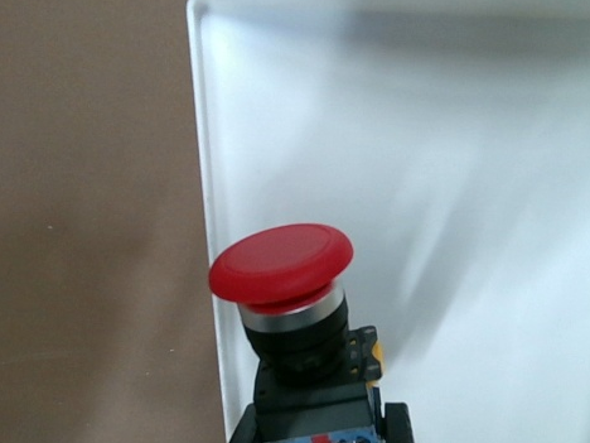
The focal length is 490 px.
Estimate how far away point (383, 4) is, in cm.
15.8
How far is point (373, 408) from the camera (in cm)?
14.4
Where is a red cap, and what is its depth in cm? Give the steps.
Location: (275, 270)
Endpoints: (213, 292), (350, 246)
Span in the image = √((350 - 213)² + (292 - 246)²) = 145 px
Actual span ≈ 3.9 cm
Depth = focal length · actual span / span in the image = 490 · 3.9 / 145 = 13.2 cm
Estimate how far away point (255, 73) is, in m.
0.17
